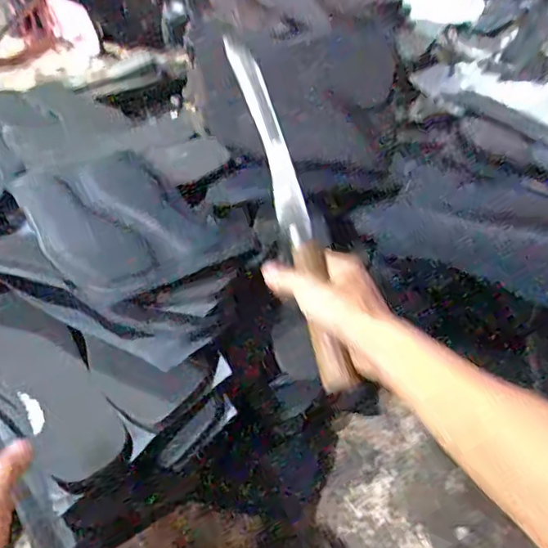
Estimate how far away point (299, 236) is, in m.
0.513
